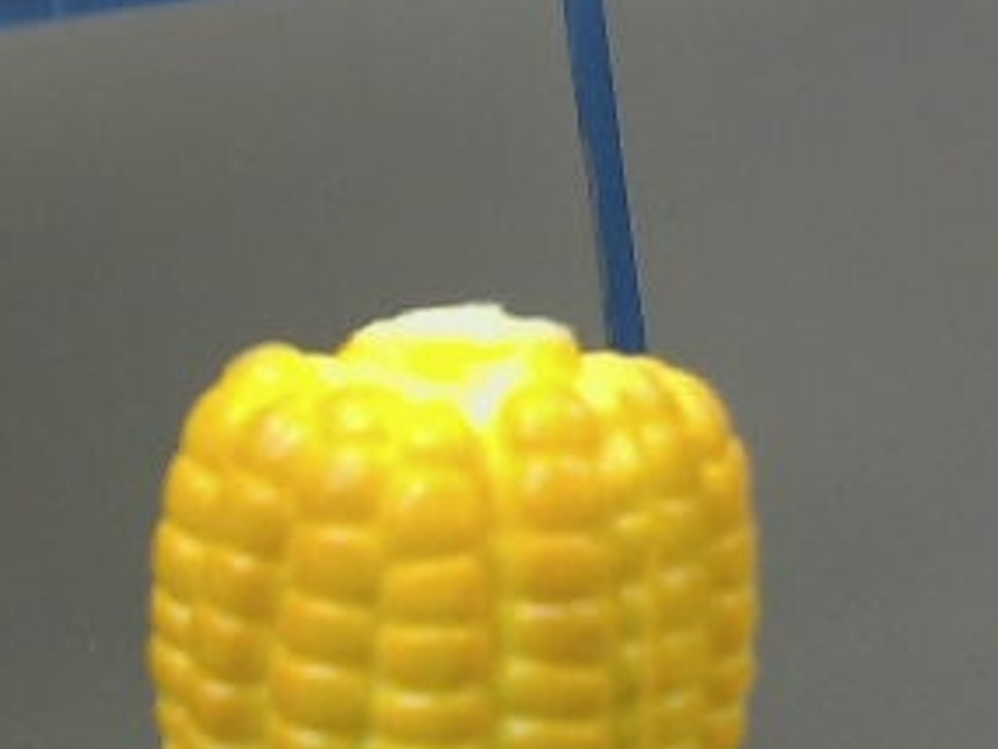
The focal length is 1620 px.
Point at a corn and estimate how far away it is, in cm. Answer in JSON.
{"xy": [456, 544], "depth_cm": 11.4}
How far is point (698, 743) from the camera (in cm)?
12.5
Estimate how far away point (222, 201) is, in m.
0.35
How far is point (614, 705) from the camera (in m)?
0.12
